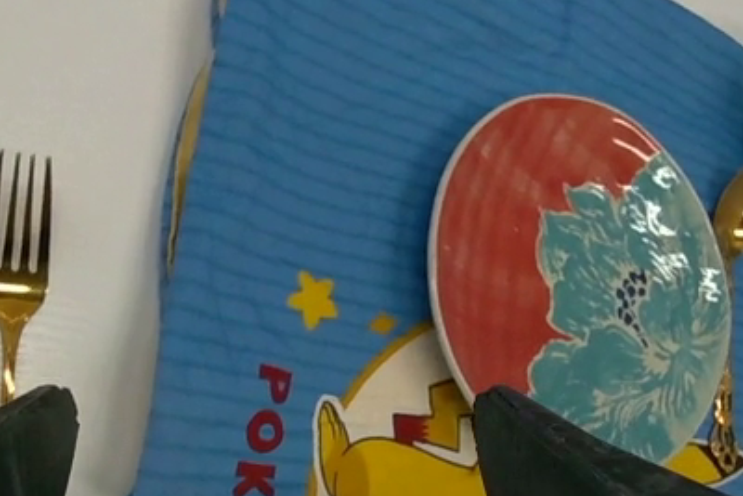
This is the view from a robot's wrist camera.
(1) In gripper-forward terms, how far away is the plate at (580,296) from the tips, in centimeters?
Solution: ~18.6 cm
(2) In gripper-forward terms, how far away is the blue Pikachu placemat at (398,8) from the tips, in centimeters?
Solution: ~28.3 cm
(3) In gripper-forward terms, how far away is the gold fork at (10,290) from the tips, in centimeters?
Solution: ~11.1 cm
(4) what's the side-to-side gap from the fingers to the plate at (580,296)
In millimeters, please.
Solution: Right by 165 mm
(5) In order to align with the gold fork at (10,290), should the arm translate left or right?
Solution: Left
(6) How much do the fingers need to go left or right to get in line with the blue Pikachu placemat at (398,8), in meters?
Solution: Right by 0.057 m
